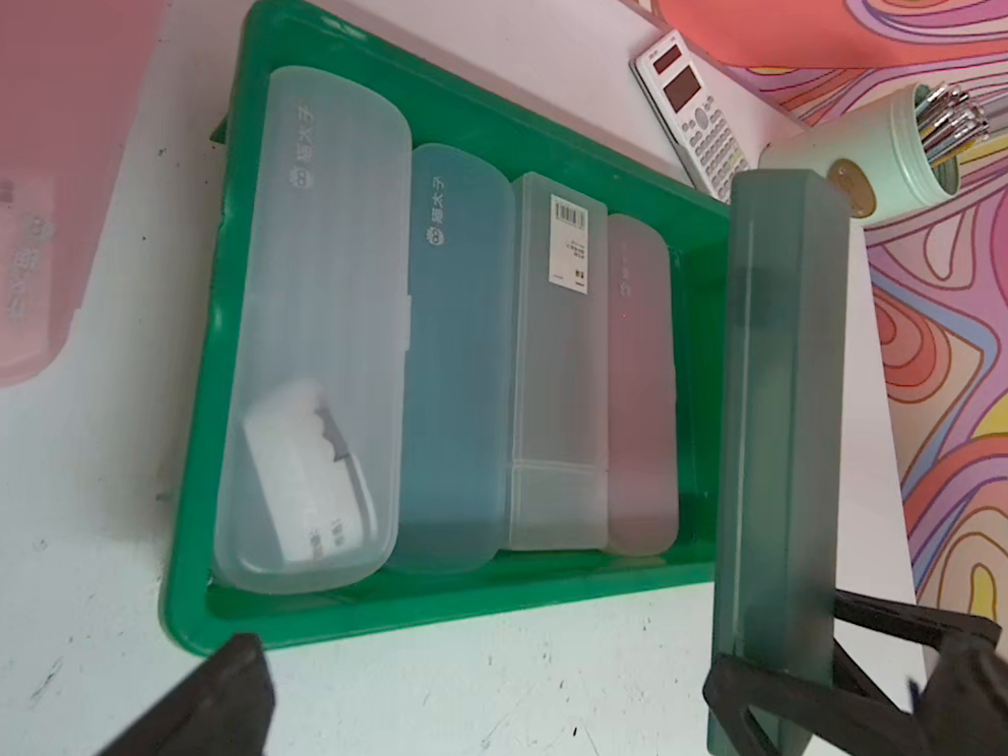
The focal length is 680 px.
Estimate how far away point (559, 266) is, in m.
0.42
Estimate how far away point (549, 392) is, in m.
0.40
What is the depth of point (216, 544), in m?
0.25
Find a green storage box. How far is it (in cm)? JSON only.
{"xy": [454, 114], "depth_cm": 36.7}
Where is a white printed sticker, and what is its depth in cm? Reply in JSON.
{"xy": [569, 215], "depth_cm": 44.1}
